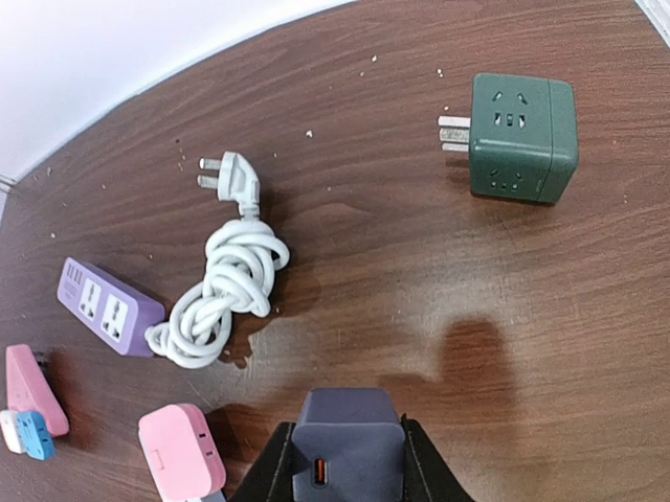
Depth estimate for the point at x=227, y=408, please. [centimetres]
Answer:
23 centimetres
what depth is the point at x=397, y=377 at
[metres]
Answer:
0.20 metres
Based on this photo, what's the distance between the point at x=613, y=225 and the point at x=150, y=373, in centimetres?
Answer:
37 centimetres
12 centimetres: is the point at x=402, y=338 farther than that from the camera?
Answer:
yes
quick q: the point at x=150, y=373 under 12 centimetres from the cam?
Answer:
no
